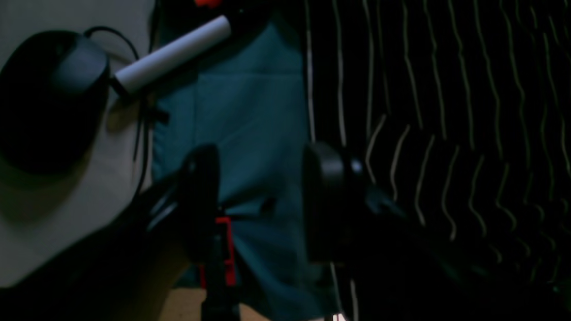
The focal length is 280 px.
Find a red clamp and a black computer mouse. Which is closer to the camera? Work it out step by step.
Red clamp: at (224, 250), depth ~ 22.0 cm
Black computer mouse: at (50, 98), depth ~ 19.9 cm
Compare the depths: 19.9 < 22.0
Closer: black computer mouse
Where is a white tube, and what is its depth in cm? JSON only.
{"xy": [174, 51], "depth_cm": 21.7}
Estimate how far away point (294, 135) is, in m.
0.243
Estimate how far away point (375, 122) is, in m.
0.248
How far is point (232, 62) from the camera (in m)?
0.238
